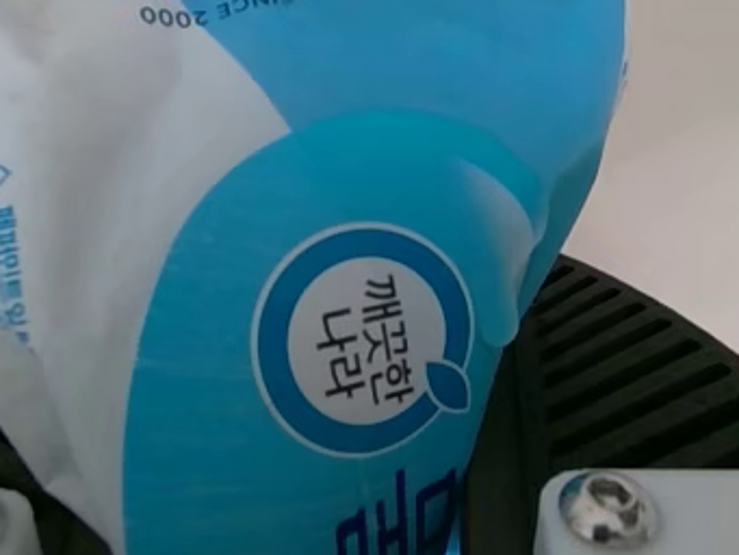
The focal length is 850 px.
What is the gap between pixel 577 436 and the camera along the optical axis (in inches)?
3.33

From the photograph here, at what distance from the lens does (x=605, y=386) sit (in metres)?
0.090

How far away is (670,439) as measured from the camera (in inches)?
3.28

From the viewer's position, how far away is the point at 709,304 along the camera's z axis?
0.171 metres

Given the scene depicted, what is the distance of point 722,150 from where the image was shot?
0.536 feet

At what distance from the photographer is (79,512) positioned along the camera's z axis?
0.250 ft

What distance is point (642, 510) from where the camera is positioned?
68 mm

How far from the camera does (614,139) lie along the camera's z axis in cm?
16.0
